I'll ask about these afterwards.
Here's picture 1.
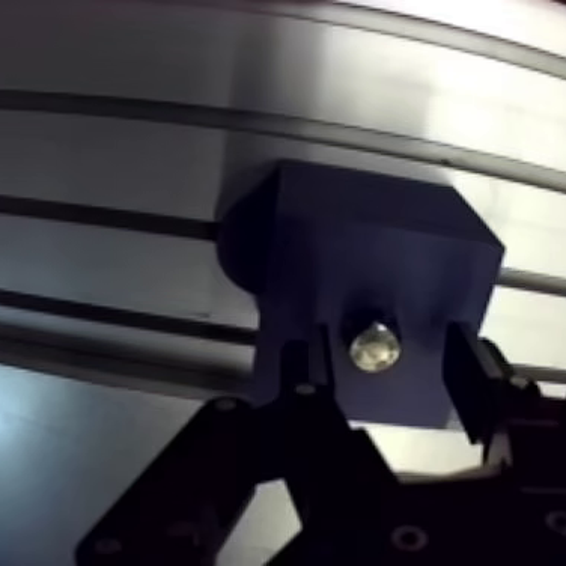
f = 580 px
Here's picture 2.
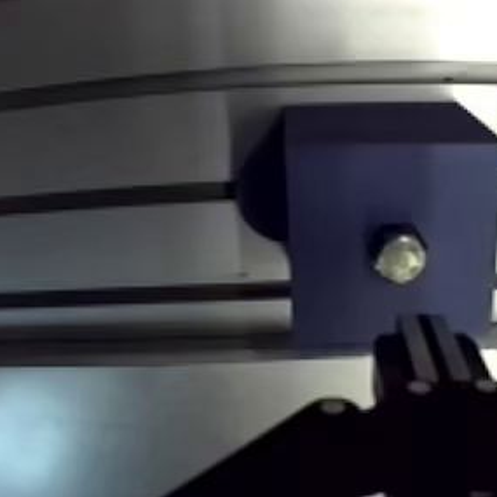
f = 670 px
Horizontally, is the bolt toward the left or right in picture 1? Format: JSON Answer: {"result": "right"}
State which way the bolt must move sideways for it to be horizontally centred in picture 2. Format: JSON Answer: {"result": "left"}
